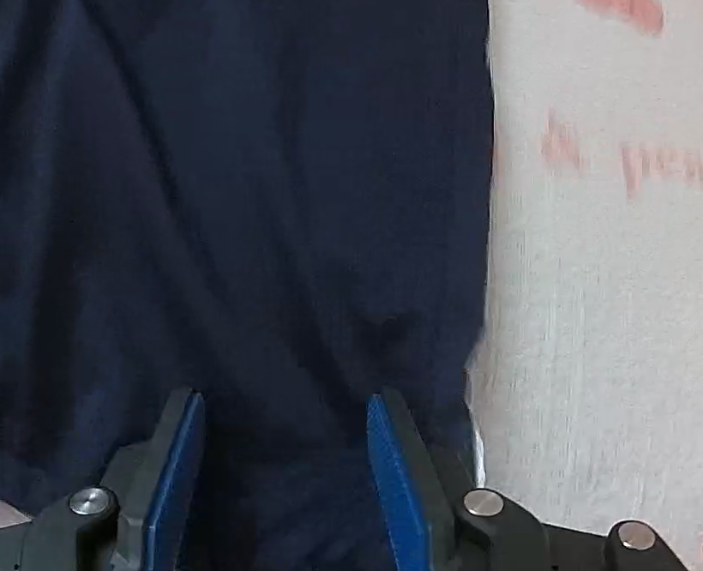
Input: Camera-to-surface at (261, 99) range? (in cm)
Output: 14.4
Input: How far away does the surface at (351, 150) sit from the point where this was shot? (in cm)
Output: 14.7
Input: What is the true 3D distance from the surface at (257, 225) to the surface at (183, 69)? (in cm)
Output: 5.6
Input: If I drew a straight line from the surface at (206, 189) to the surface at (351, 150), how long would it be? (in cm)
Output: 4.3
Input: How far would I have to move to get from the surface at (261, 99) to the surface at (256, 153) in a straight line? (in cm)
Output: 1.8
